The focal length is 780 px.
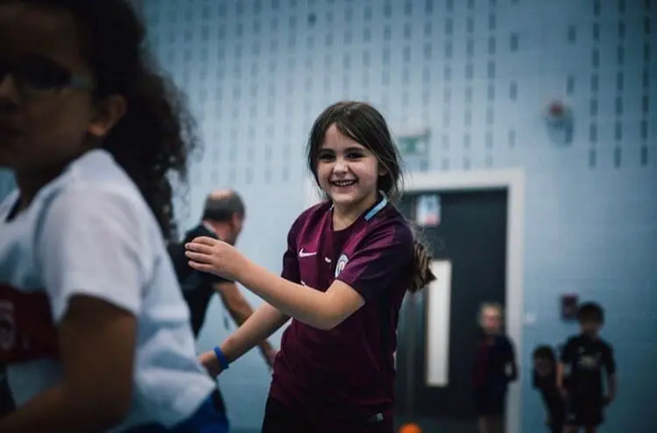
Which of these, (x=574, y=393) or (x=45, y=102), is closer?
(x=45, y=102)

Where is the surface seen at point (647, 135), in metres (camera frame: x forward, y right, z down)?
(4.64, 1.91, -0.48)

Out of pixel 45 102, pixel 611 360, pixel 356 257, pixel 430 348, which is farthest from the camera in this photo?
pixel 430 348

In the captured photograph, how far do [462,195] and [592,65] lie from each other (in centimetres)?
115

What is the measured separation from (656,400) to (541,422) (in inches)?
26.3

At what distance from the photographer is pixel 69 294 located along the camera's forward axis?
1.86 ft

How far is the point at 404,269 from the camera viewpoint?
60.9 inches

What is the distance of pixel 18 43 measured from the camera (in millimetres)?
657

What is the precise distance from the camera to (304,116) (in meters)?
5.45

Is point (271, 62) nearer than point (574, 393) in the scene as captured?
No

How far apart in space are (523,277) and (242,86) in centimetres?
239

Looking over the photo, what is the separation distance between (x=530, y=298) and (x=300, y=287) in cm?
387

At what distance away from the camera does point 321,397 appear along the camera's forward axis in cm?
153

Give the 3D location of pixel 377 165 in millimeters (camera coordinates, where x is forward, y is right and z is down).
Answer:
(1594, 102, -105)

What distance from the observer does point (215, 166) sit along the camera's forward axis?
18.3 feet

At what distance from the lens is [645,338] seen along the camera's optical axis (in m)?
4.52

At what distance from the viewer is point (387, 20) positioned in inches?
209

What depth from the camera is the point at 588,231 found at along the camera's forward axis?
471 centimetres

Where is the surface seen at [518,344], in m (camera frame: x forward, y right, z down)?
(4.81, 1.18, 0.80)

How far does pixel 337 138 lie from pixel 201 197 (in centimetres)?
410

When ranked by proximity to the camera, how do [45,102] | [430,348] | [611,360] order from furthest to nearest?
[430,348]
[611,360]
[45,102]

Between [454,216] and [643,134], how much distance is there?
1.29 metres

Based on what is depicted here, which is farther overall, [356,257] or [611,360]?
[611,360]
